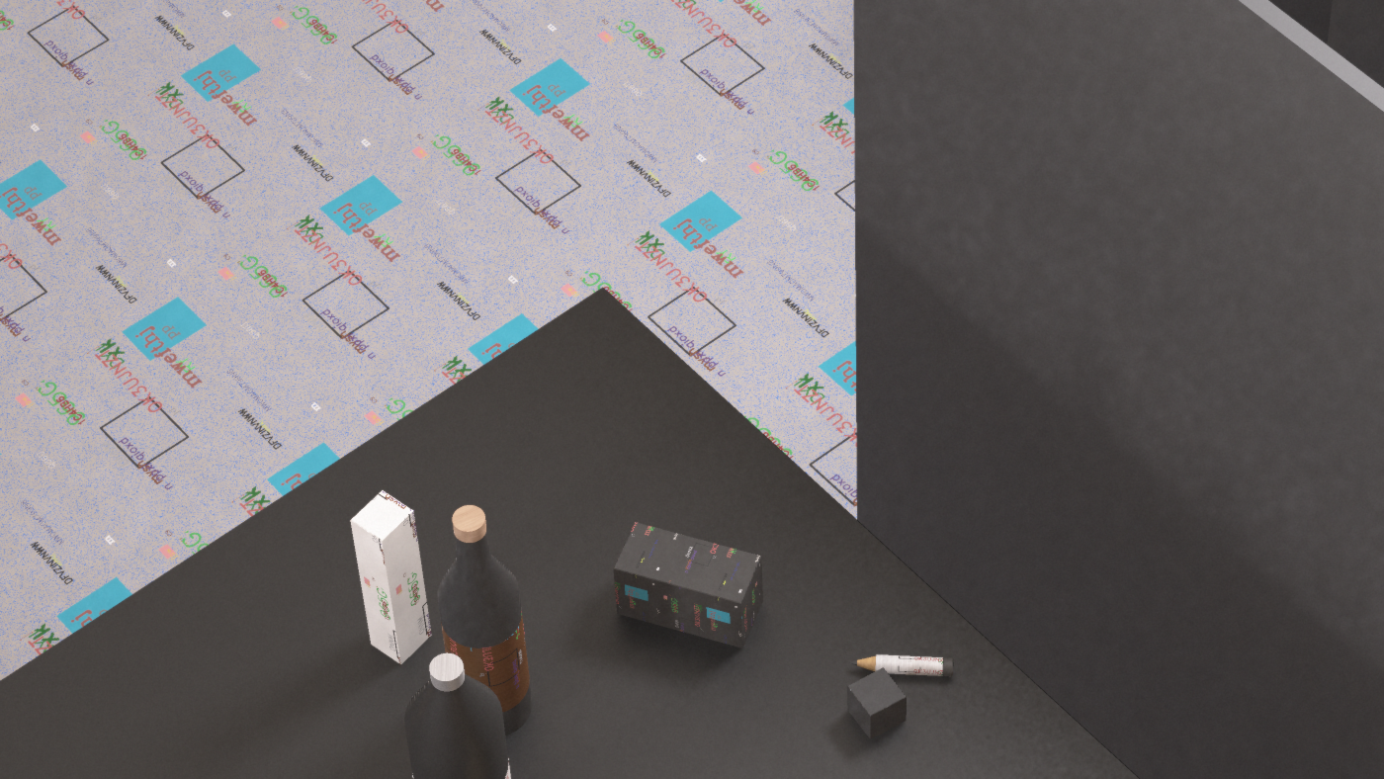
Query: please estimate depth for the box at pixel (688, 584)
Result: about 3.97 m
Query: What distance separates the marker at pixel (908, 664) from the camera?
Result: about 3.98 m
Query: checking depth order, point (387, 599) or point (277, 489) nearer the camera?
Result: point (387, 599)
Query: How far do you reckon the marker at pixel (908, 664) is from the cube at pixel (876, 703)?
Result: about 0.07 m
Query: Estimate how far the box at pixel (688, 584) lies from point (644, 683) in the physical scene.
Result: about 0.11 m
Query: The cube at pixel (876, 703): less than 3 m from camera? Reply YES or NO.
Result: NO
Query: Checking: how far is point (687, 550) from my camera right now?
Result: about 4.00 m
